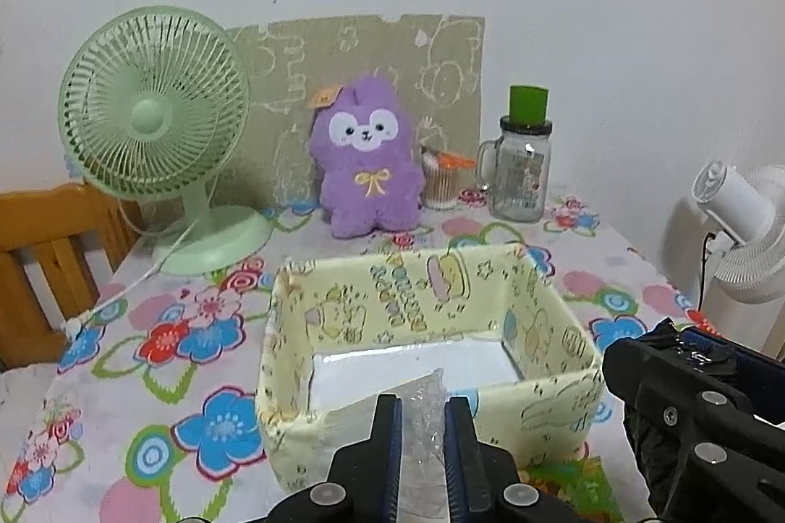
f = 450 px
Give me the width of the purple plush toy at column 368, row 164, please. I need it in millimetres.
My estimate is 134 mm.
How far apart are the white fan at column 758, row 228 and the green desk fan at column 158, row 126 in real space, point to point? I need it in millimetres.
915 mm or so.
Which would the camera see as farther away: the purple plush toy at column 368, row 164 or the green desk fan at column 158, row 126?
The more distant is the purple plush toy.
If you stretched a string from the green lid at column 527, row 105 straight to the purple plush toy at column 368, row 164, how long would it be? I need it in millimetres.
Roughly 219 mm in a straight line.
